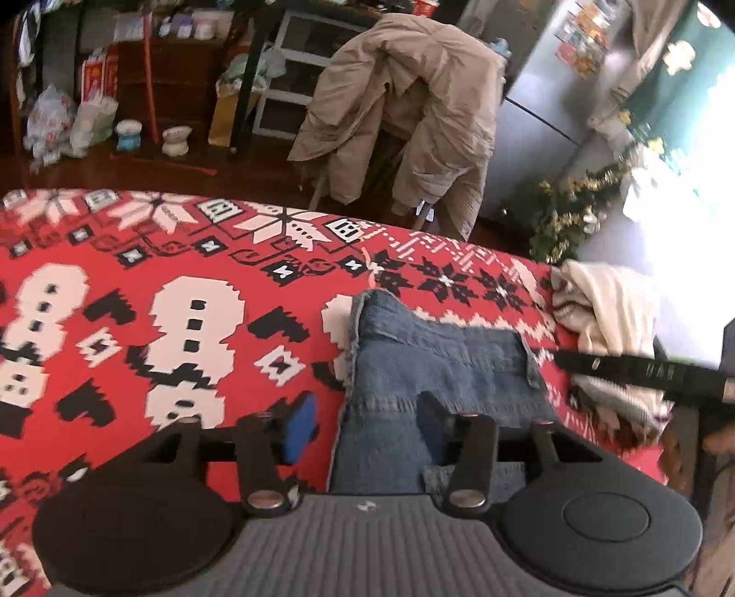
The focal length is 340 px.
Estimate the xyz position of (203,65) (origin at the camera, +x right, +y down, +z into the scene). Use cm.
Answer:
(-64.8, -100.8, 95.4)

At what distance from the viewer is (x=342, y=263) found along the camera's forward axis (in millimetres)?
310

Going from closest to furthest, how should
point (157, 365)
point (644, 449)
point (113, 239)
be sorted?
point (157, 365) → point (113, 239) → point (644, 449)

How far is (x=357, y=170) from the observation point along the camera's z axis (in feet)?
3.07

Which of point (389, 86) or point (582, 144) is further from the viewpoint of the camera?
point (582, 144)

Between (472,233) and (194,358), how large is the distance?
4.841ft

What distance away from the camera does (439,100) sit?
2.291ft

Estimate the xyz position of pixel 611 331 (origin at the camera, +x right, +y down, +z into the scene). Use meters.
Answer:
(0.298, 0.014, 0.341)

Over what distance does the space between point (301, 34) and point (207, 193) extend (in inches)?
33.52

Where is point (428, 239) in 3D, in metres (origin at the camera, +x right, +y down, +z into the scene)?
(0.072, -0.094, 0.390)

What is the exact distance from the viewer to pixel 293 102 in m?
1.33

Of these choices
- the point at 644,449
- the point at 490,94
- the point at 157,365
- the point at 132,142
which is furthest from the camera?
the point at 132,142

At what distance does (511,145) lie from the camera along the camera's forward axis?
4.126 feet

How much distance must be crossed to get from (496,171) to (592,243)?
21.84 inches

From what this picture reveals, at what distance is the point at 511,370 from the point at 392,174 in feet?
3.29

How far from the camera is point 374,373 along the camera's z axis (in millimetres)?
205

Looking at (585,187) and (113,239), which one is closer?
(113,239)

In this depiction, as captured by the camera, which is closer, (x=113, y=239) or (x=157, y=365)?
(x=157, y=365)

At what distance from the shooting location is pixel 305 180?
1089 millimetres

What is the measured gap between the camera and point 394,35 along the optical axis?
1.958ft

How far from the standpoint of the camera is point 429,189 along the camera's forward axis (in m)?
0.92

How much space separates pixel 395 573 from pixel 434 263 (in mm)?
347

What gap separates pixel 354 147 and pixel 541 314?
2.391ft
